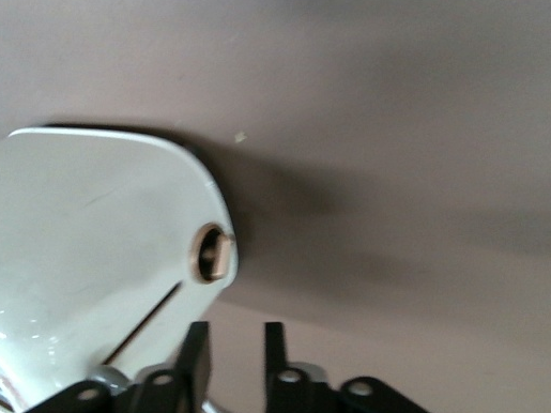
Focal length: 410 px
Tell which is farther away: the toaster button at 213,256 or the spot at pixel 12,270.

The toaster button at 213,256 is deeper.

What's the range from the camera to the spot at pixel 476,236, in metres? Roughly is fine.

About 0.23 meters.

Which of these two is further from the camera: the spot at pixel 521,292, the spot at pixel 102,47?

That's the spot at pixel 102,47.

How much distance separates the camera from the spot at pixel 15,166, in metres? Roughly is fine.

Roughly 0.27 meters.

